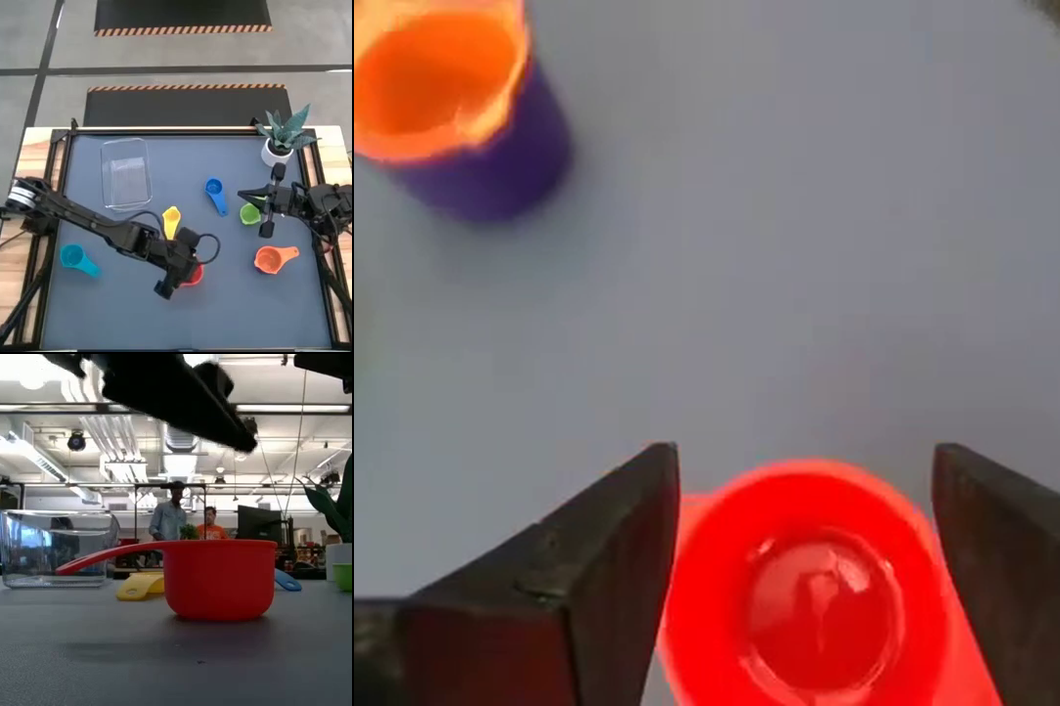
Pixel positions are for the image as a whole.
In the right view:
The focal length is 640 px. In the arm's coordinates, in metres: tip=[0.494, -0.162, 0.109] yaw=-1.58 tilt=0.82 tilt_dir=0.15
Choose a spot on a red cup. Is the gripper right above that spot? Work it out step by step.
Red cup: at (802, 600)
Spot straight below the gripper: (836, 560)
Offset right in the image ≈ -0.012 m
Offset up in the image ≈ -0.012 m
Image right, in the arm's axes = (cos(yaw), sin(yaw)) = (cos(-1.58), sin(-1.58)) = (-0.009, -1.000)
Image up, in the arm's axes = (-sin(yaw), cos(yaw)) = (1.000, -0.009)
Move = offset right × image right + offset up × image up = -0.012 × (-0.009, -1.000) + (-0.012) × (1.000, -0.009) = (-0.012, 0.012) m
Goal = tip + move = (0.494, -0.162) + (-0.012, 0.012) = (0.482, -0.150) m
Length of the move = √((-0.012)² + 0.012²) = 0.017 m
Lined up (within 0.02 m)? 0.017 < 0.02, so yes
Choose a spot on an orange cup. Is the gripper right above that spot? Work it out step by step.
Orange cup: at (431, 71)
Spot straight below the gripper: (836, 560)
Offset right in the image ≈ -0.157 m
Offset up in the image ≈ 0.196 m
Image right, in the arm's axes = (cos(yaw), sin(yaw)) = (cos(-1.58), sin(-1.58)) = (-0.009, -1.000)
Image up, in the arm's axes = (-sin(yaw), cos(yaw)) = (1.000, -0.009)
Move = offset right × image right + offset up × image up = -0.157 × (-0.009, -1.000) + 0.196 × (1.000, -0.009) = (0.197, 0.155) m
Goal = tip + move = (0.494, -0.162) + (0.197, 0.155) = (0.691, -0.007) m
Length of the move = √(0.197² + 0.155²) = 0.251 m
Lined up (within 0.02 m)? 0.251 ≥ 0.02, so no
